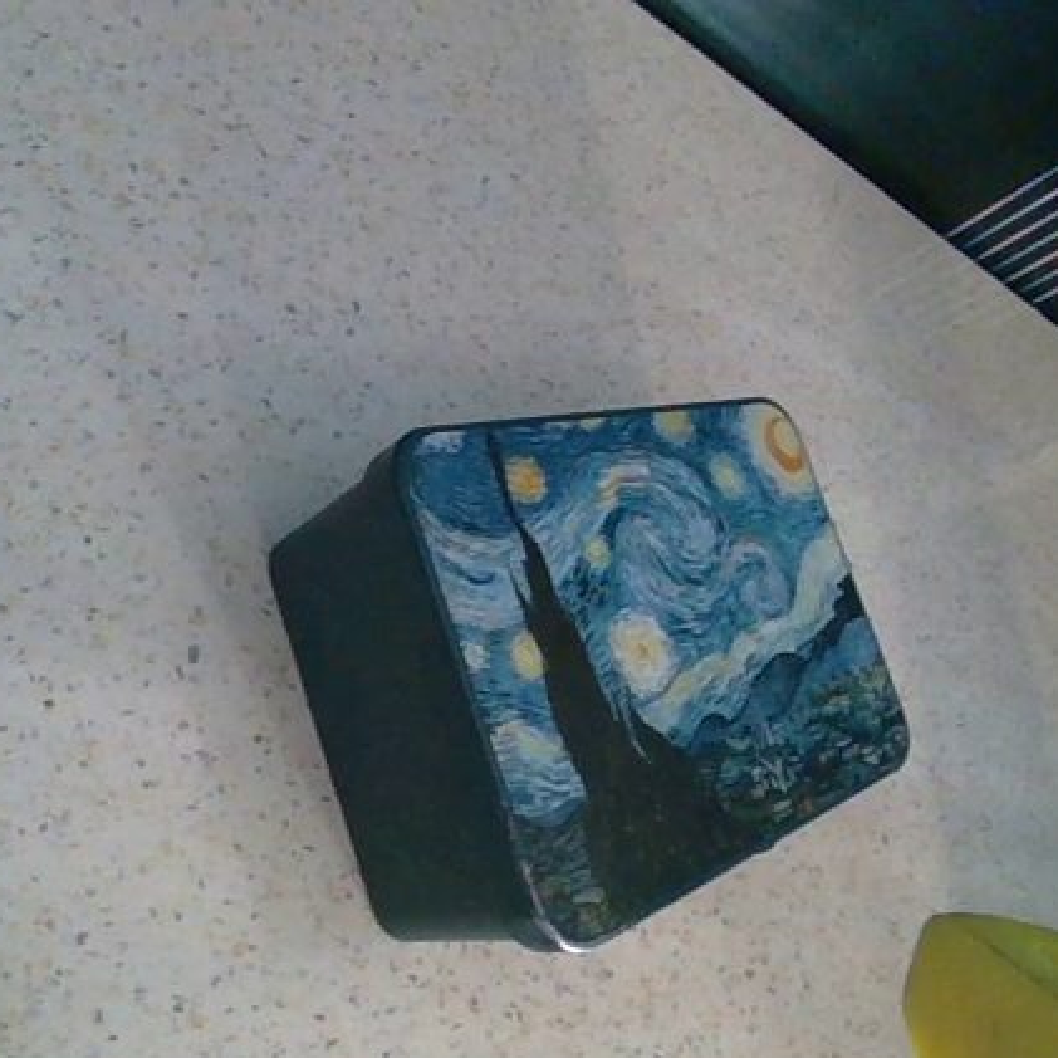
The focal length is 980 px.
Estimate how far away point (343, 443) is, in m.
0.320
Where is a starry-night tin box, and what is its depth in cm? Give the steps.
Position in the image: (591, 667)
Edge pixels: (508, 422), (668, 903)
Size in the image = sqrt((668 - 508)^2 + (903 - 422)^2) = 507 px
Physical size ≈ 12.7 cm
Distance from the camera = focal length * physical size / size in the image = 980 * 12.7 / 507 = 24.5 cm
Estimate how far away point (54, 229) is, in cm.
28.4
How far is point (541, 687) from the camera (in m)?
0.236
